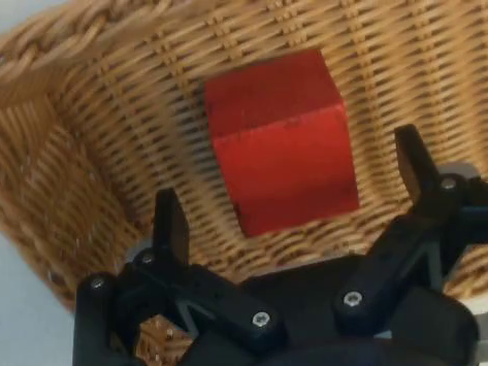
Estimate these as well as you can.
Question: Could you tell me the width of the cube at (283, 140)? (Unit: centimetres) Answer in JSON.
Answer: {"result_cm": 4.8}

